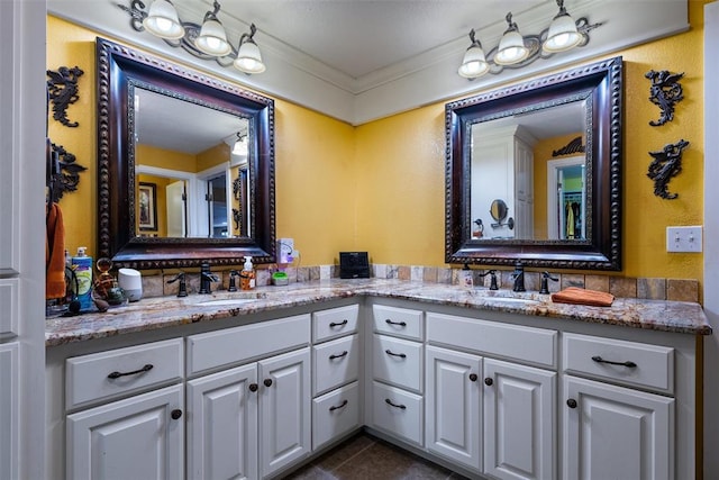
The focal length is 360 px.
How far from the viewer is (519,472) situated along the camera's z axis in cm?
151

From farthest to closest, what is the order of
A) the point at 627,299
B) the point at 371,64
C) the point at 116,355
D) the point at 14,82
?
the point at 371,64 > the point at 627,299 > the point at 116,355 > the point at 14,82

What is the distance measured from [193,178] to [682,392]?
2.27 metres

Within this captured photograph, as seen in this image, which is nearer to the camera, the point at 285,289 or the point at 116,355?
the point at 116,355

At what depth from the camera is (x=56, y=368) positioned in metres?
1.06

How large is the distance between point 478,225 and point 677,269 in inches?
37.8

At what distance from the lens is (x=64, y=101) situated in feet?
4.95

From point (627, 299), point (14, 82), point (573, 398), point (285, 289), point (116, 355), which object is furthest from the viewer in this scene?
point (285, 289)

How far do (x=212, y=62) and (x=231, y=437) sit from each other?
74.7 inches

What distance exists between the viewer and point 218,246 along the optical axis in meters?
2.01

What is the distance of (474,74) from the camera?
2053 millimetres

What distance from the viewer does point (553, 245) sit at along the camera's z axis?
1.94 m

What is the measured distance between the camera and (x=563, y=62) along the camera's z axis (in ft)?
6.26

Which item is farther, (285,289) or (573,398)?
(285,289)

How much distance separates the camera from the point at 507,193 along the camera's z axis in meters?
2.13

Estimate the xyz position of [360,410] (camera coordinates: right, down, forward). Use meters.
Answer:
(0.00, 0.97, 2.03)

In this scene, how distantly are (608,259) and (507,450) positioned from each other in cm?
102

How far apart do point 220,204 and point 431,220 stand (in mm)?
1353

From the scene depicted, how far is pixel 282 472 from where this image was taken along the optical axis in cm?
167

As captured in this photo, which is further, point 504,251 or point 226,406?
point 504,251

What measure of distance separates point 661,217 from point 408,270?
1414mm

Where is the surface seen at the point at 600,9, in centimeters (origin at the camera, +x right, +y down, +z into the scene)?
(120, -115, 179)

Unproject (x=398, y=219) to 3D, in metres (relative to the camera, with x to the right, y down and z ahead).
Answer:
(0.28, -0.15, 2.63)
